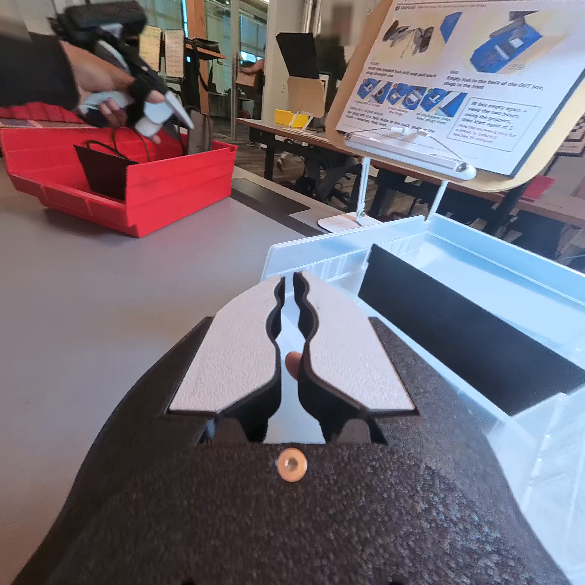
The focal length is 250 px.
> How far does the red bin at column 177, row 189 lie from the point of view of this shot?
approx. 0.397 m
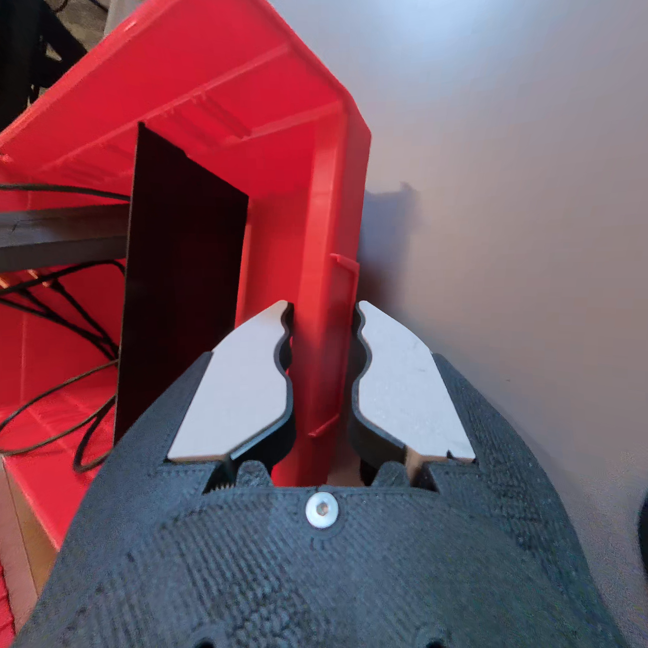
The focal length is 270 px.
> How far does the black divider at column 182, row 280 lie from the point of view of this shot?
approx. 0.159 m
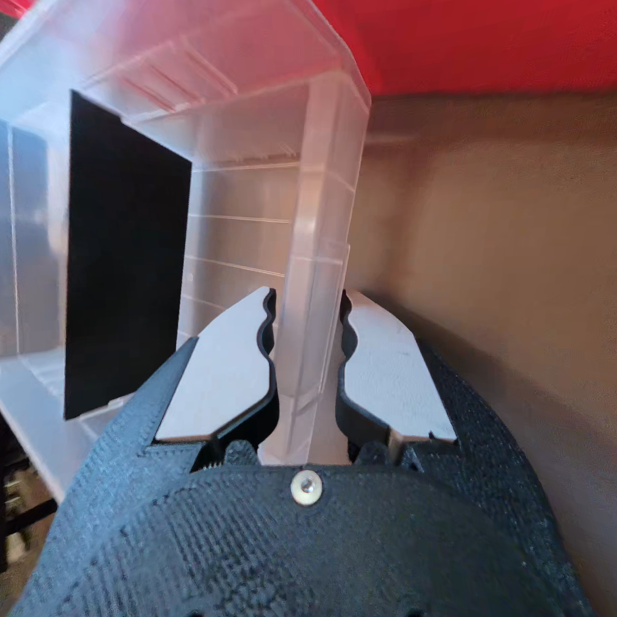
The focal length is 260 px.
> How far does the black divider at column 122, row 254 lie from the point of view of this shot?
approx. 0.169 m
